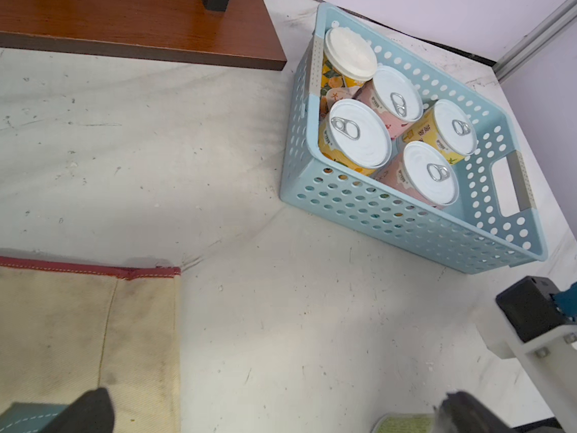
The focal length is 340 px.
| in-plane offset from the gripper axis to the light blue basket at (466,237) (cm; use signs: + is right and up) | +18.5, -8.2 |
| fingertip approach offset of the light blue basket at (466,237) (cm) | 23.3 |
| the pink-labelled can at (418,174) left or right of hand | right |
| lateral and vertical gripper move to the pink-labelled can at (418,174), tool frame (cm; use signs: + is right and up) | +14.4, -3.5 |
